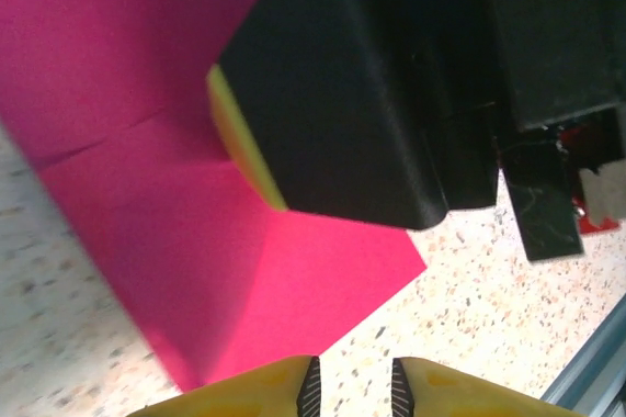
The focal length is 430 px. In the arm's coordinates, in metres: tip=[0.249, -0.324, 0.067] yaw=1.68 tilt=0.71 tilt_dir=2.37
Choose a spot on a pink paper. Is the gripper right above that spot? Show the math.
Pink paper: pixel (232, 285)
Where the gripper would land: (263, 318)
Error right in the picture ≈ -0.010 m
Error up in the picture ≈ 0.012 m
Picture right, in the arm's axes = (cos(yaw), sin(yaw)) = (cos(1.68), sin(1.68)) = (-0.109, 0.994)
Picture up, in the arm's axes = (-sin(yaw), cos(yaw)) = (-0.994, -0.109)
Move = error right * picture right + error up * picture up = -0.010 * (-0.109, 0.994) + 0.012 * (-0.994, -0.109) = (-0.011, -0.011) m
New position = tip + move = (0.249, -0.324) + (-0.011, -0.011) = (0.238, -0.335) m
Distance to move = sqrt((-0.011)^2 + (-0.011)^2) = 0.016 m
Lined up (within 0.02 m)? 0.016 < 0.02, so yes
